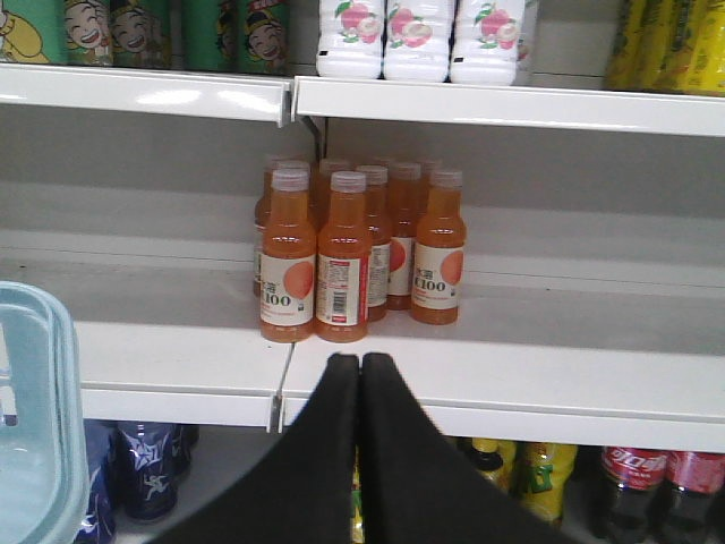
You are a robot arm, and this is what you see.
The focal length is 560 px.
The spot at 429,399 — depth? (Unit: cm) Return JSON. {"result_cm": 55.9}
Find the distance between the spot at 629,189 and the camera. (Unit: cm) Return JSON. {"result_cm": 83.4}
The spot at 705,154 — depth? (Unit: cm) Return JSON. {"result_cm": 81.7}
